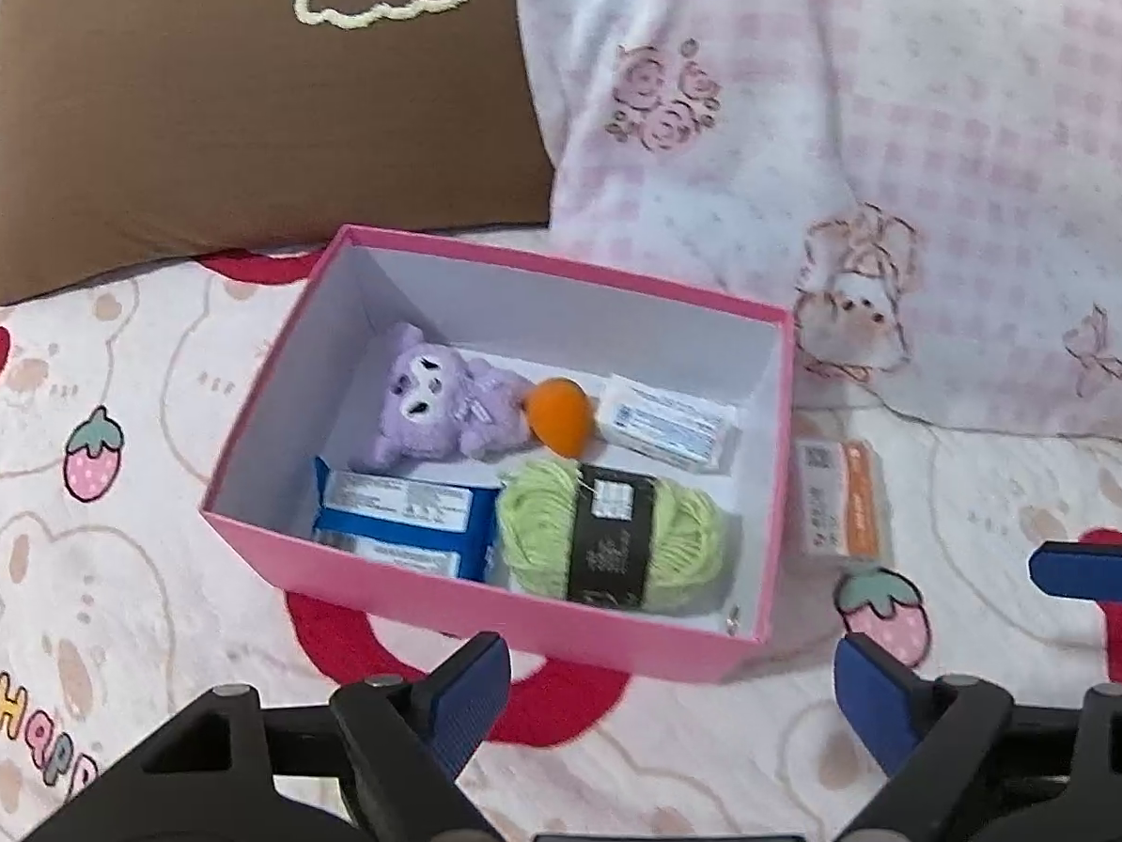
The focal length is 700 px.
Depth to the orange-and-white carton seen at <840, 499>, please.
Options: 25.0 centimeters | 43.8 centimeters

43.8 centimeters

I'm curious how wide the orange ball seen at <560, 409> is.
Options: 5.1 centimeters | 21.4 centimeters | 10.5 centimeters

5.1 centimeters

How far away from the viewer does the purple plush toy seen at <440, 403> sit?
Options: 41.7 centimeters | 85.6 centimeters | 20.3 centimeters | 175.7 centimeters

41.7 centimeters

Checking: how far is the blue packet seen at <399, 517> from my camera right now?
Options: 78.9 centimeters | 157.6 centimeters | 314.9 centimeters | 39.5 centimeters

39.5 centimeters

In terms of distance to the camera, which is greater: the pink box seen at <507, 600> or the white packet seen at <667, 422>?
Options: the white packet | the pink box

the white packet

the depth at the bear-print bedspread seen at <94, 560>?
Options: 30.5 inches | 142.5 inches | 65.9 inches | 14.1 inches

14.1 inches

